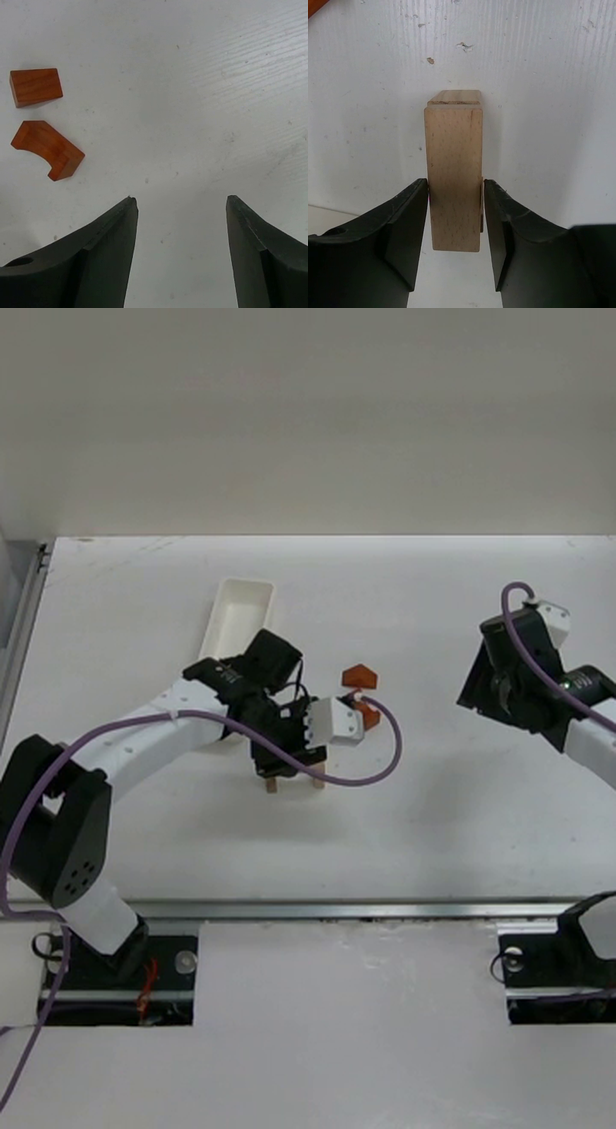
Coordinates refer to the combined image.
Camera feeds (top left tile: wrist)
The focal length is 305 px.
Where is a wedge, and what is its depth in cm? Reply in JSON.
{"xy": [37, 87], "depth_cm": 29.5}
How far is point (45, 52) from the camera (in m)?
0.303
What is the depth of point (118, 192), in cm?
31.0
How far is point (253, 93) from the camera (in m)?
0.268
